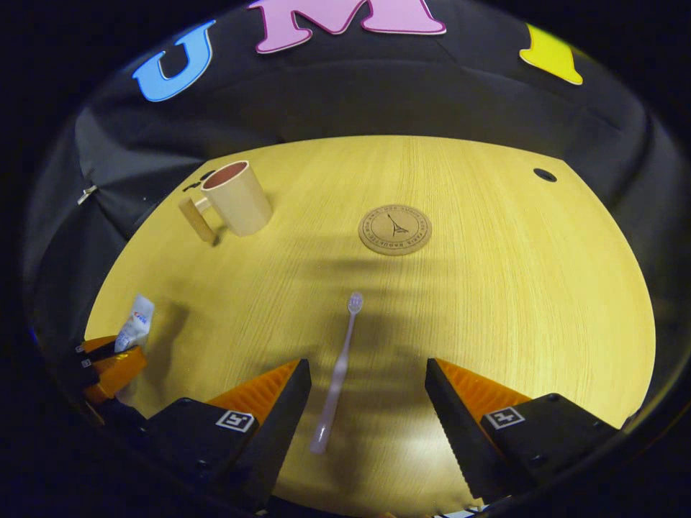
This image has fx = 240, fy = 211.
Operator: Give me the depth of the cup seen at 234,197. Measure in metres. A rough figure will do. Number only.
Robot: 0.28
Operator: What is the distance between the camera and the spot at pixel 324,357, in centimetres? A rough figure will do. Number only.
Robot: 20
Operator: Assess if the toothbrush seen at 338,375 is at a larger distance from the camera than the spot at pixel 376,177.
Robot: no
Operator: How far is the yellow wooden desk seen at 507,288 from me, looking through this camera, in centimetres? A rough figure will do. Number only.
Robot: 21
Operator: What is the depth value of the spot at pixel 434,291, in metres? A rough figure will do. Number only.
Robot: 0.23
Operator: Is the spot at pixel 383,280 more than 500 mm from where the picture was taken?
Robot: no
